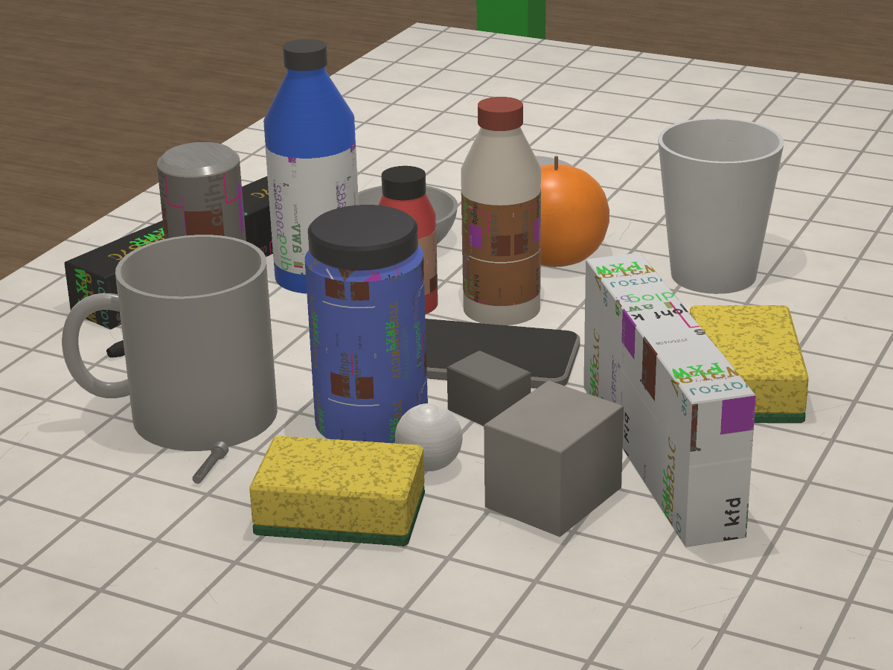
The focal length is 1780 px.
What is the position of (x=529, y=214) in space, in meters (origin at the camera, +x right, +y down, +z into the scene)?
(0.055, -0.080, 1.189)

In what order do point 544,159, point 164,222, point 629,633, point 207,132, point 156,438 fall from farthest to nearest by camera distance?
point 207,132
point 544,159
point 164,222
point 156,438
point 629,633

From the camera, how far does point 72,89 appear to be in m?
4.133

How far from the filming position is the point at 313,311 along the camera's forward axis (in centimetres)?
104.4

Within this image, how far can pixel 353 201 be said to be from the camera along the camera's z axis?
1.256m

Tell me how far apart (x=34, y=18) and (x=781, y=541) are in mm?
3975

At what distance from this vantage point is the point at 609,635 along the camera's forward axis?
909 millimetres

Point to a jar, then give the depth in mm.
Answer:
(365, 321), 1028 mm

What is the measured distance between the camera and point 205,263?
111.8 cm

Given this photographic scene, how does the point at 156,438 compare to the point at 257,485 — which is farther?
the point at 156,438

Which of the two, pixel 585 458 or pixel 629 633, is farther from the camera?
pixel 585 458

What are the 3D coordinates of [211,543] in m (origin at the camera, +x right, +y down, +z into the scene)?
(-0.131, 0.116, 0.991)

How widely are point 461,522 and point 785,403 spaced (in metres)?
0.224

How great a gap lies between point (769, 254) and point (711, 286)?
0.083 metres

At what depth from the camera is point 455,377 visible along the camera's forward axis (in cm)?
110.0

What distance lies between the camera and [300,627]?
921 mm

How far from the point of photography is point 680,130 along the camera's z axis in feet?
4.149

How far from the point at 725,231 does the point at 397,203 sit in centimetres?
22.7

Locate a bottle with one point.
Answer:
(306, 156)
